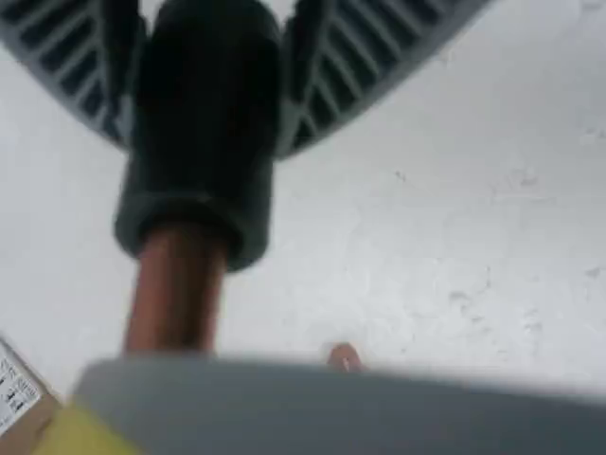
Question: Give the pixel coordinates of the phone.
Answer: I don't see the phone anywhere in the frame.

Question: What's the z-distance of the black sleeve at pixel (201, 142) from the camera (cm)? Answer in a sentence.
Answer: The camera is separated from the black sleeve at pixel (201, 142) by 9.1 centimetres.

